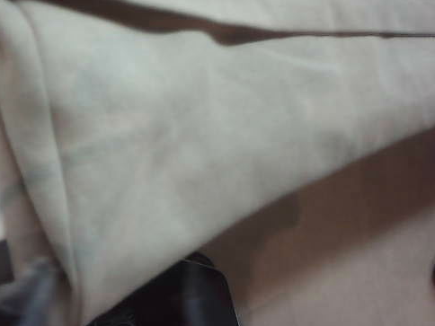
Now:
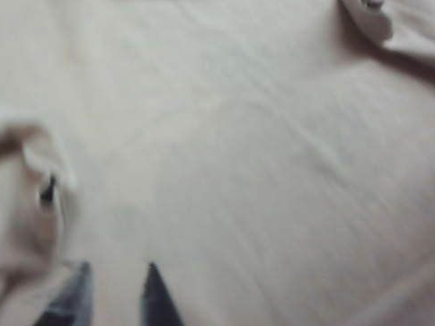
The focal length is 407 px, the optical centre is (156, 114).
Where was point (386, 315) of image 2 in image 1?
out of view
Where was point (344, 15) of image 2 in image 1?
out of view
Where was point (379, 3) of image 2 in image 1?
out of view
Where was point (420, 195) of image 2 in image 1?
out of view
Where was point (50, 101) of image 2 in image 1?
out of view
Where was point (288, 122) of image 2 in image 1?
out of view
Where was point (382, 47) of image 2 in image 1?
out of view
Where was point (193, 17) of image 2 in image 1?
out of view
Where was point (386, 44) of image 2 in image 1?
out of view
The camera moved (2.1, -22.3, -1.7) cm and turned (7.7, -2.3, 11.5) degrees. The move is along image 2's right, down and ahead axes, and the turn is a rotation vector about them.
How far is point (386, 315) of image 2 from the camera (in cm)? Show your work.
In image 1: out of view, so can't triangulate
Depth ≈ 26.3 cm
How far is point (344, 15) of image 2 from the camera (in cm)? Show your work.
In image 1: out of view, so can't triangulate
Depth ≈ 34.6 cm
